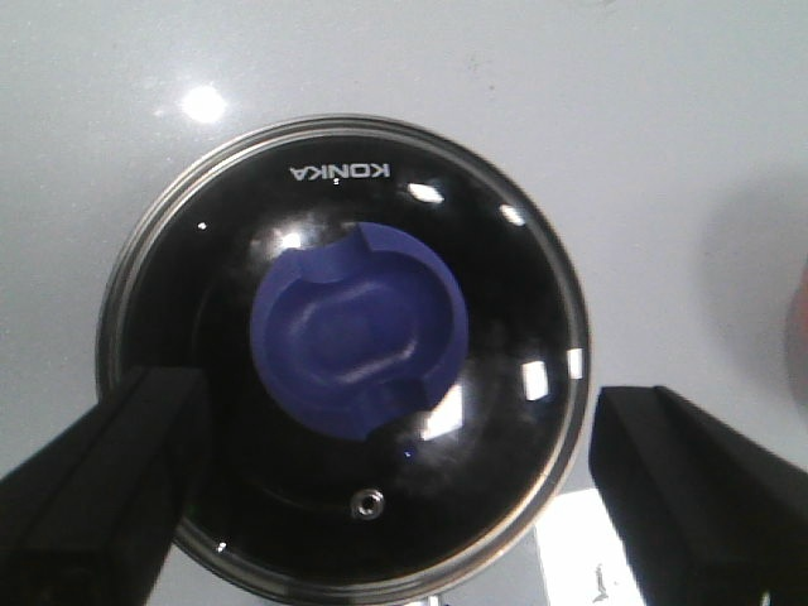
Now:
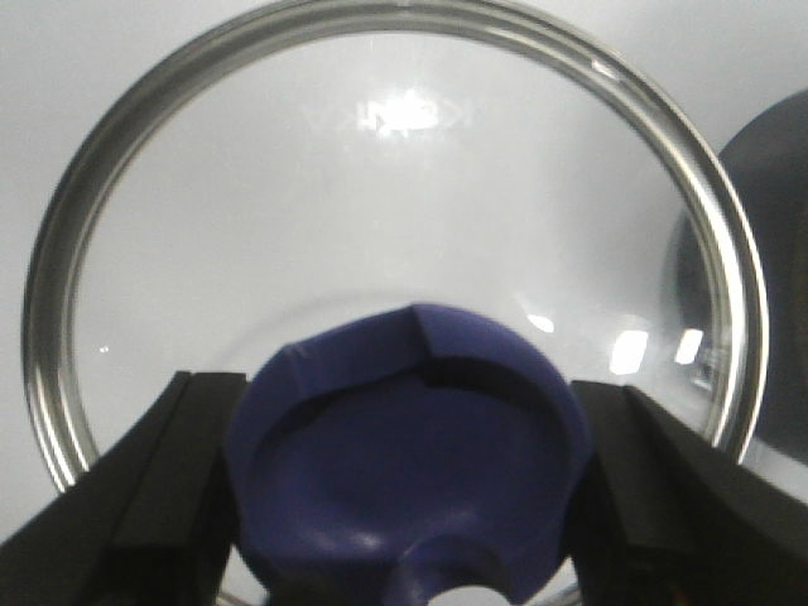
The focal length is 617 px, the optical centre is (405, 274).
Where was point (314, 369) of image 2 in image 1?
on the gripper
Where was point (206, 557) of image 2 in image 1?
on the gripper
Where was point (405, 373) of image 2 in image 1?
moved
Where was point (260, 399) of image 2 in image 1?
on the gripper
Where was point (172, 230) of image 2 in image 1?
out of view
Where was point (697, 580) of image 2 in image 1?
on the gripper
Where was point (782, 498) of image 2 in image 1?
on the gripper
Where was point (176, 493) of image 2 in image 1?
on the gripper
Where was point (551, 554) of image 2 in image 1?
on the gripper
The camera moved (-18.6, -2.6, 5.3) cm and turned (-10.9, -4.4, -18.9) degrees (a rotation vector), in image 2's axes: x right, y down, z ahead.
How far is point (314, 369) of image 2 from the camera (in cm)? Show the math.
In image 1: it moves with the camera, so can't triangulate
Estimated depth: about 8.3 cm
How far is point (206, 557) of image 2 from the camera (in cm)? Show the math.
In image 1: it moves with the camera, so can't triangulate
Estimated depth: about 7.8 cm
